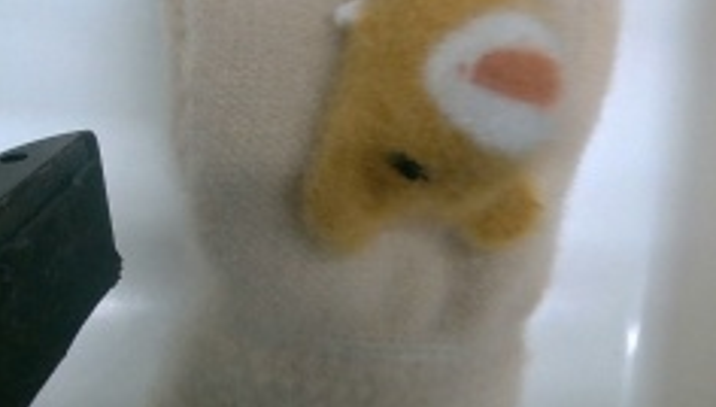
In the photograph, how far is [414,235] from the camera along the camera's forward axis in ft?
0.339

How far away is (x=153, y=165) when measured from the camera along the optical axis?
0.456ft

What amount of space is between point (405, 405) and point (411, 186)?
0.123ft

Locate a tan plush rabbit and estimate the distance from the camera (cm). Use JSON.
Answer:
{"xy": [438, 86], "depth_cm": 8.9}

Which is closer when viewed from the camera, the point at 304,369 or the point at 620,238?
the point at 304,369

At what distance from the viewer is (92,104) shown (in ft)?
0.439

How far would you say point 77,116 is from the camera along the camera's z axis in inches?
5.26

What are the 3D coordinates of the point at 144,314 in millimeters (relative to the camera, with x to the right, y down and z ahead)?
(-46, 23, 145)

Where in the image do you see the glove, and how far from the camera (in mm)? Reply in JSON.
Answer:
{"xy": [356, 256], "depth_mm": 102}

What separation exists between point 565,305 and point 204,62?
117mm

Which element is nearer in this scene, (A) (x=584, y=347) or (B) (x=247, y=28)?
(B) (x=247, y=28)

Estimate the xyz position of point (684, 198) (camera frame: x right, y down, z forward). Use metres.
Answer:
(0.090, -0.001, 0.176)

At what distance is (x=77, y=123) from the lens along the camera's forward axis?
13.4 centimetres

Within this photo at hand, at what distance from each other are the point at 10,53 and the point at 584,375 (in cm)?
15.8

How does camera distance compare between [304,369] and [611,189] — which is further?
[611,189]

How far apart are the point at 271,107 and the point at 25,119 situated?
0.061 meters

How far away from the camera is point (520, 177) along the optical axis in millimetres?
97

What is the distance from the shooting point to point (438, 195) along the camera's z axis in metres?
0.096

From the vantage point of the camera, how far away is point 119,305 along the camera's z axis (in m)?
0.143
